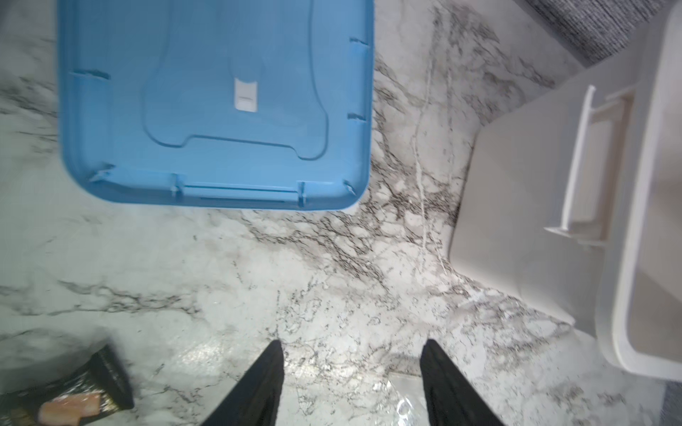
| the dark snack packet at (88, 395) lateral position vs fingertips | 19.3 cm to the left |
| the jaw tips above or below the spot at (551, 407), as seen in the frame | above |
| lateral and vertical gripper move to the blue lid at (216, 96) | 11.7 cm to the left, then 8.4 cm up |
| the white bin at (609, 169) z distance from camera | 15.9 cm |
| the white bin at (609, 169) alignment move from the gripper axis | 17.5 cm to the right, then 4.4 cm up |
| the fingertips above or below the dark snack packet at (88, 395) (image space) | above |
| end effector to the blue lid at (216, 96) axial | 17.7 cm |
